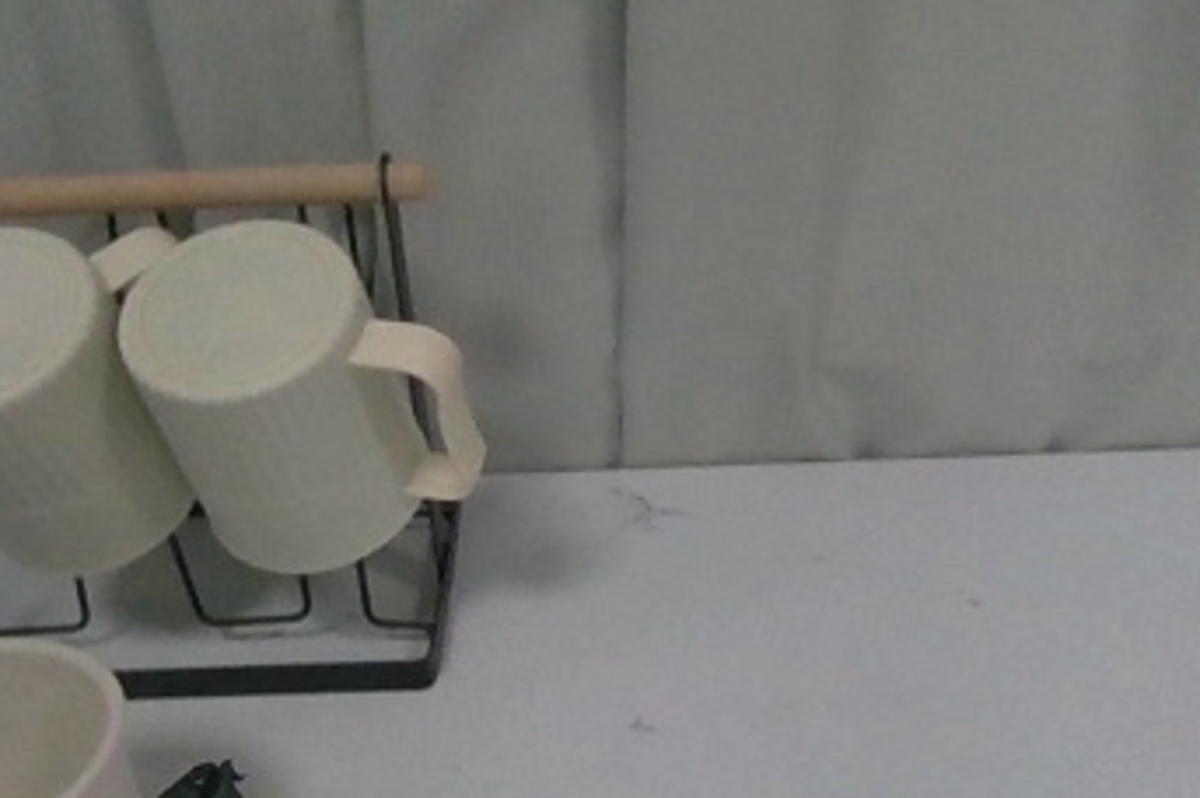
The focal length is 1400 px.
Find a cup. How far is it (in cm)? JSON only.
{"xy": [267, 372], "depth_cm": 40.8}
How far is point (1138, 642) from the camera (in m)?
0.521
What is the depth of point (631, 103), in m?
0.513
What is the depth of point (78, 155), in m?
0.530
